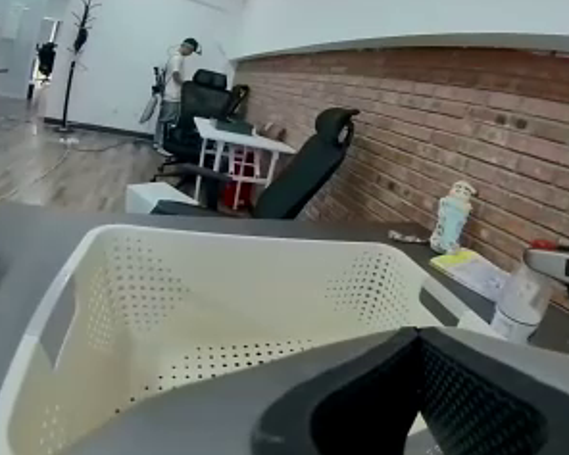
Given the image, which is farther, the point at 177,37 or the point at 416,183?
the point at 177,37

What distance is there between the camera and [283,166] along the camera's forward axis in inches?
86.28

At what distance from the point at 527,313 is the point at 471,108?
772mm

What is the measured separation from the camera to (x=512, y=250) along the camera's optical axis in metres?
0.646

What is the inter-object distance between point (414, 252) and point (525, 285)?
475mm

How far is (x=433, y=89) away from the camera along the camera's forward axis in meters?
0.904

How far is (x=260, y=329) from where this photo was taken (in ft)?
1.290

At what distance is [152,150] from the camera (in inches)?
159.99

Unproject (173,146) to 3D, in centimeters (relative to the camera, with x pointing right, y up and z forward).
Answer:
(-103.2, 69.7, 274.4)

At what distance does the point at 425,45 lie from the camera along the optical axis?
87.0 cm

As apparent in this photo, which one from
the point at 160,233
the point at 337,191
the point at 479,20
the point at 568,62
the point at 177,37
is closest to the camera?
the point at 160,233

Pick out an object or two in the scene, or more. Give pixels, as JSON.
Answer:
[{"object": "box", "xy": [66, 333]}]

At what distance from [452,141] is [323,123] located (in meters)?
0.577

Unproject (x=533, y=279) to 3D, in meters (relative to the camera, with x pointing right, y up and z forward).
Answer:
(0.280, -0.074, 0.256)

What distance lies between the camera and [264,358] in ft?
1.223

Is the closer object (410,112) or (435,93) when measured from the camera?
(435,93)

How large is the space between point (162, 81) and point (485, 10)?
4.216 metres

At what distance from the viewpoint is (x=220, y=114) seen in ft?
10.319
